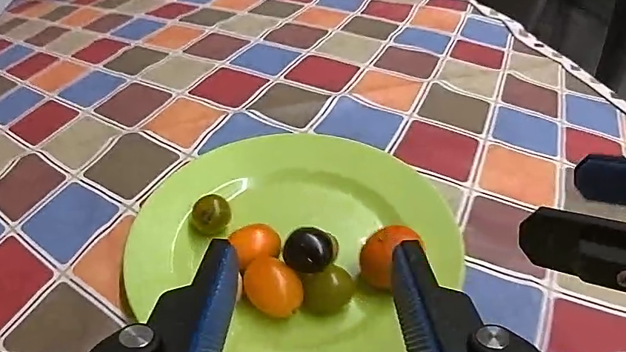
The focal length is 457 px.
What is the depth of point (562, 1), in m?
1.582
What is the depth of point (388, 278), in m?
0.258
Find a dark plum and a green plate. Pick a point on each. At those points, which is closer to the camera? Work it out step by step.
Dark plum: pixel (309, 248), depth ≈ 24.8 cm
Green plate: pixel (319, 173), depth ≈ 35.3 cm
Depths: 24.8 < 35.3
Closer to the camera: dark plum
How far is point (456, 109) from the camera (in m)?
0.451
